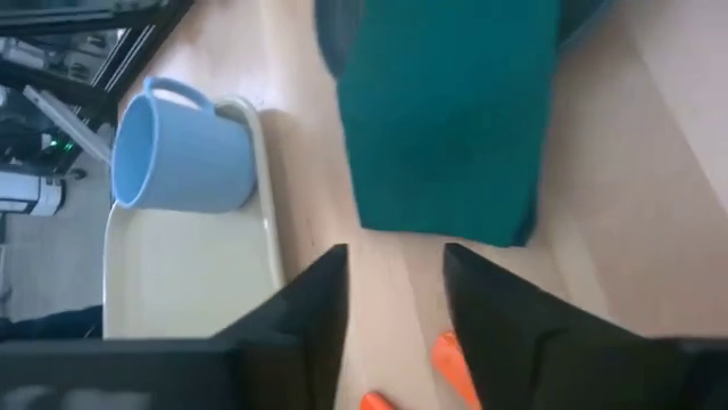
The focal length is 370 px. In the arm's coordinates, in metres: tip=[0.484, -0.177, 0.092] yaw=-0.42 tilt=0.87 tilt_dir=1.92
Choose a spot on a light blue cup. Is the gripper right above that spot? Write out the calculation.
Light blue cup: pixel (183, 164)
Spot straight below the gripper: (506, 273)
Error right in the image ≈ -0.196 m
Error up in the image ≈ 0.078 m
Image right, in the arm's axes = (cos(yaw), sin(yaw)) = (cos(-0.42), sin(-0.42)) = (0.913, -0.408)
Image up, in the arm's axes = (-sin(yaw), cos(yaw)) = (0.408, 0.913)
Move = error right × image right + error up × image up = -0.196 × (0.913, -0.408) + 0.078 × (0.408, 0.913) = (-0.147, 0.151) m
Goal = tip + move = (0.484, -0.177) + (-0.147, 0.151) = (0.337, -0.026) m
Distance to move = √((-0.147)² + 0.151²) = 0.211 m
Lined up (within 0.02 m)? 0.211 ≥ 0.02, so no
